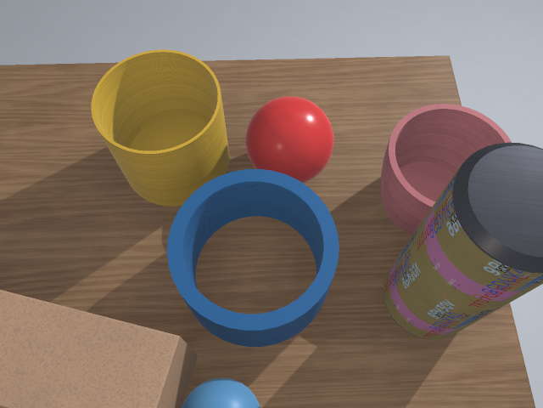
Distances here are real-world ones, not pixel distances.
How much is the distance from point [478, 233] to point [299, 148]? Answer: 134 mm
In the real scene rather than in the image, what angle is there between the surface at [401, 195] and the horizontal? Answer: 88 degrees
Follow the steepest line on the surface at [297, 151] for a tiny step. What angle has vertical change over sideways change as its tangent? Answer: 48 degrees
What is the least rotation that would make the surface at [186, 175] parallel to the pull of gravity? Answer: 0 degrees
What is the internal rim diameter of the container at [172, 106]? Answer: 71 mm
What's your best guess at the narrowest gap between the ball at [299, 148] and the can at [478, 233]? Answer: 70 mm
